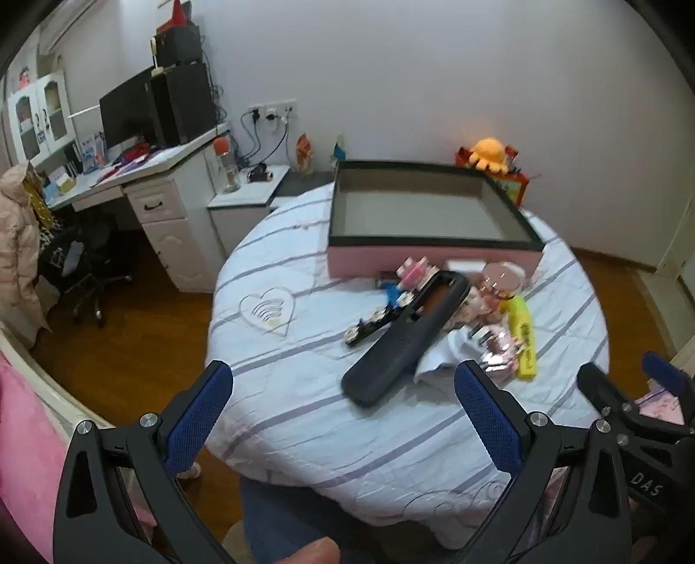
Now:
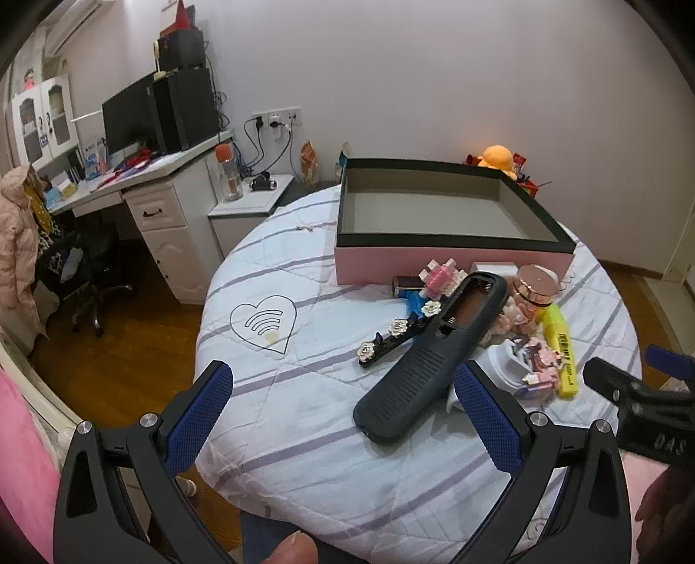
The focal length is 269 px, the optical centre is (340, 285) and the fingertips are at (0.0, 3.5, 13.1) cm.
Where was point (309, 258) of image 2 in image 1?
[305, 255]
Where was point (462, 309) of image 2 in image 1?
[430, 300]
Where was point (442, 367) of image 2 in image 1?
[410, 347]
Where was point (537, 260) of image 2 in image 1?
[507, 258]
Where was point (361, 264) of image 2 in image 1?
[349, 261]
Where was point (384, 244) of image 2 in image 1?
[370, 244]
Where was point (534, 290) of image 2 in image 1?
[497, 284]
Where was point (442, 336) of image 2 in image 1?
[411, 322]
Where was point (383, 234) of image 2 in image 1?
[370, 237]
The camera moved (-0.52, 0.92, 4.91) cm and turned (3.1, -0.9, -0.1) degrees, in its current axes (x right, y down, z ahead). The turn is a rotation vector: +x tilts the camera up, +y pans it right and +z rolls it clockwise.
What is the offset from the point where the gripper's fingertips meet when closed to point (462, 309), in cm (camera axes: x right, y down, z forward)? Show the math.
In image 1: (430, 300)
Lens distortion: too large to triangulate
Estimated depth: about 18.2 cm
Right of the camera: about 9.0 cm
Down from the camera: about 1.8 cm
Offset = (right, down, depth) - fingertips = (9.0, 1.8, 18.2) - (0.0, 3.5, 13.1) = (9.0, -1.7, 5.1) cm
If I closed now, would that point be between the fingertips? no
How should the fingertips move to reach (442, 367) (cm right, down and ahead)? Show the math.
In image 1: (410, 347)
Lens distortion: too large to triangulate
Estimated depth: about 15.8 cm
Right of the camera: about 6.6 cm
Down from the camera: about 5.3 cm
Offset = (right, down, depth) - fingertips = (6.6, 5.3, 15.8) - (0.0, 3.5, 13.1) = (6.6, 1.8, 2.7) cm
If I closed now, would that point be between the fingertips? no
